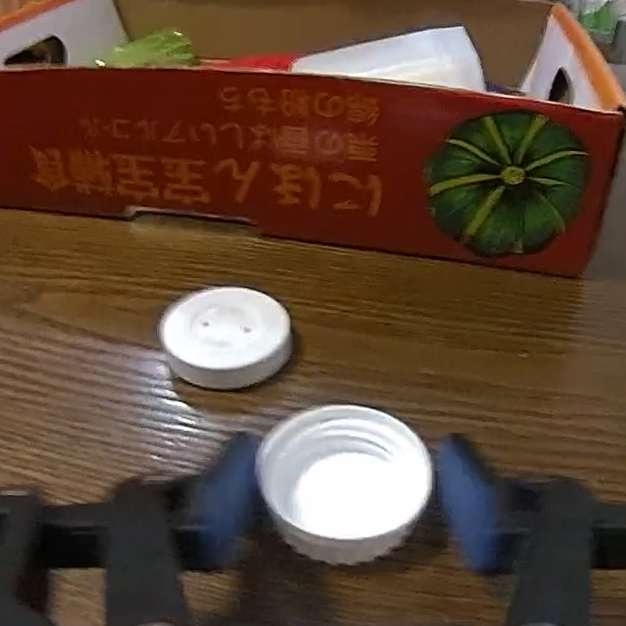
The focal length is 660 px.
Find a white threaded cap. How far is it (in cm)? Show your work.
Pixel: (345, 482)
Edges: (330, 404), (364, 561)
Size in the image = sqrt((364 - 330)**2 + (561 - 404)**2) = 161 px
Real size ~ 3.6 cm
Depth = focal length * real size / size in the image = 660 * 3.6 / 161 = 14.8 cm
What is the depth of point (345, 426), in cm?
14.7
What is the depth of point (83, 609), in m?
0.127
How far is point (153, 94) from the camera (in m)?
0.232
